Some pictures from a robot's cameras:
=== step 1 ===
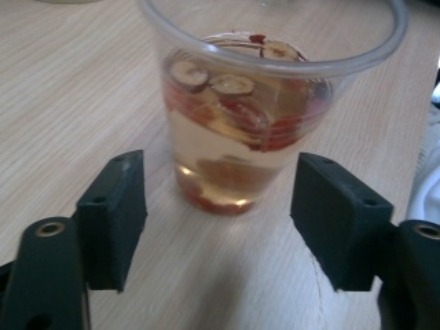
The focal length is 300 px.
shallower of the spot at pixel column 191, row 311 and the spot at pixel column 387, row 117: the spot at pixel column 191, row 311
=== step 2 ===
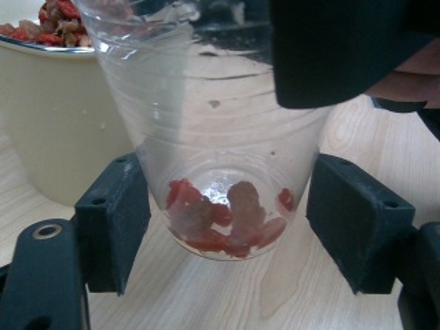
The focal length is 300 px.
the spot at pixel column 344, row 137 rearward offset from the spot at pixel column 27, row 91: 7 inches
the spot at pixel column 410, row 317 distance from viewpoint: 3 inches
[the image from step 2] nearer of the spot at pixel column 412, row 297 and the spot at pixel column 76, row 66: the spot at pixel column 412, row 297
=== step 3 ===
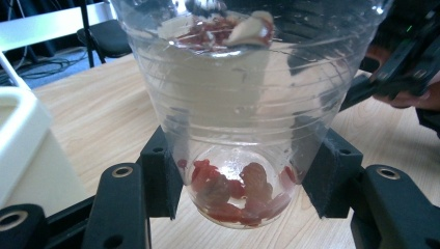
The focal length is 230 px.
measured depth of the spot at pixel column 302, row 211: 9 inches
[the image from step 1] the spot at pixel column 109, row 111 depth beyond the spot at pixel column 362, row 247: 4 inches
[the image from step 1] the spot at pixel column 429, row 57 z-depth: 10 inches
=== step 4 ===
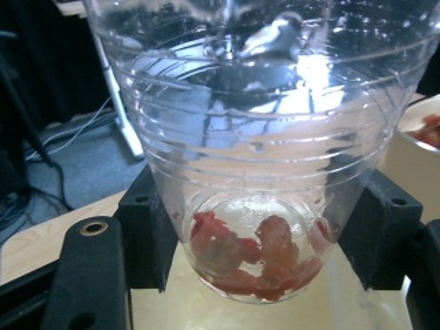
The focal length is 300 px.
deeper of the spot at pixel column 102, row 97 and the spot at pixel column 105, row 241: the spot at pixel column 102, row 97
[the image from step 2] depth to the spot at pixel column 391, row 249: 3 inches
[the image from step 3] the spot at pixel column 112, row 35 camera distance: 41 inches
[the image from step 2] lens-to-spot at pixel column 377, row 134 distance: 14 inches
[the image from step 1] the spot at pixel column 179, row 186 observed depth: 6 inches
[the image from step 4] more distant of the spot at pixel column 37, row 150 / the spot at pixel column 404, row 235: the spot at pixel column 37, row 150
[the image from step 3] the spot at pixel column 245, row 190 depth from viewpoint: 3 inches
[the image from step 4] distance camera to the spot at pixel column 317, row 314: 11 inches
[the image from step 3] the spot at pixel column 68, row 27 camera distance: 63 inches
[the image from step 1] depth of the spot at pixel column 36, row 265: 2 inches
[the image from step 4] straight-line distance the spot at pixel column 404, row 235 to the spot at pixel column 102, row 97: 85 inches
